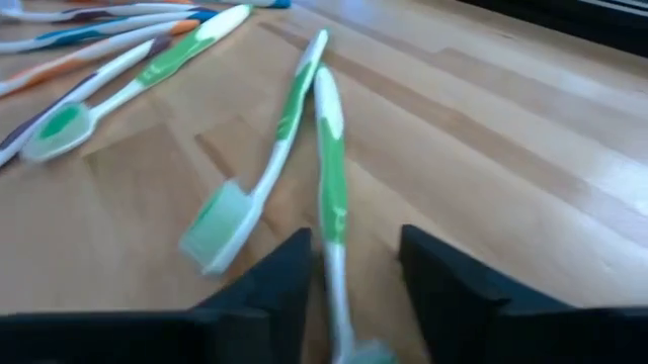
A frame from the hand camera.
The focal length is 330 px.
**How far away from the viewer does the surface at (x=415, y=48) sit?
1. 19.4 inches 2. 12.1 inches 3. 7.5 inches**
3

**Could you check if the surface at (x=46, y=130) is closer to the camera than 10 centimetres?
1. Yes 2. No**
2

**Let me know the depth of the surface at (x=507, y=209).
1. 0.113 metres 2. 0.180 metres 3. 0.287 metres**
1

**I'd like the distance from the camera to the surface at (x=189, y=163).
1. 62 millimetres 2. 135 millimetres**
2

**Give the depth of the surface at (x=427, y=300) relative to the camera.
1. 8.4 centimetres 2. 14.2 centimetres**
1

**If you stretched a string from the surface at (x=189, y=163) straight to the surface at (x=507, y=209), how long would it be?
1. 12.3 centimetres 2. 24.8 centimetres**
1

